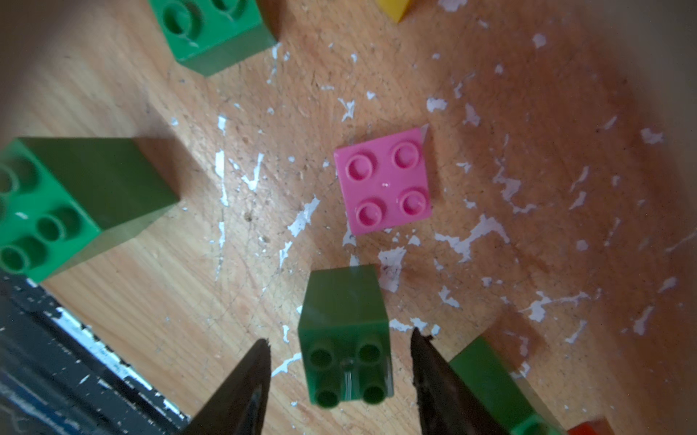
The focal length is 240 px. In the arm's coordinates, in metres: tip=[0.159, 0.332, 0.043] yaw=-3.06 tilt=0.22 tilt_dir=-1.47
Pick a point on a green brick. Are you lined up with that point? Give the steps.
Green brick: pixel (342, 300)
Where the gripper would land: (343, 352)
Error right in the picture ~ 0.000 m
Error up in the picture ~ 0.020 m
Picture right, in the arm's axes = (cos(yaw), sin(yaw)) = (cos(-3.06), sin(-3.06)) = (-0.997, -0.082)
Picture up, in the arm's axes = (-sin(yaw), cos(yaw)) = (0.082, -0.997)
Move = error right * picture right + error up * picture up = 0.000 * (-0.997, -0.082) + 0.020 * (0.082, -0.997) = (0.002, -0.020) m
Goal = tip + move = (0.159, 0.332) + (0.002, -0.020) = (0.161, 0.312) m
Length of the move = sqrt(0.002**2 + (-0.020)**2) = 0.02010 m
Lined up (within 0.02 m)? 0.02010 >= 0.02, so no
